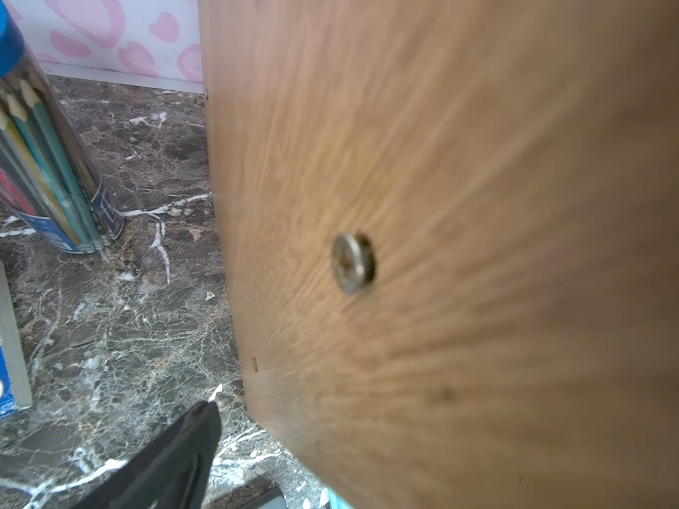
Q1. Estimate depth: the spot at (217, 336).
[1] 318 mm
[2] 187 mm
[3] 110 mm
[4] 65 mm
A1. [1] 318 mm

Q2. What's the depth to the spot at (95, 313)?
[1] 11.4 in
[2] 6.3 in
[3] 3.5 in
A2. [1] 11.4 in

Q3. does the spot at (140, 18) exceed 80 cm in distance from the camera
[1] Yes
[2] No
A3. [2] No

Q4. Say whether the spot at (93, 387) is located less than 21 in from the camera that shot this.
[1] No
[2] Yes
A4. [2] Yes

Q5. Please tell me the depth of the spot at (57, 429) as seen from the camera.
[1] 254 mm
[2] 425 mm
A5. [1] 254 mm

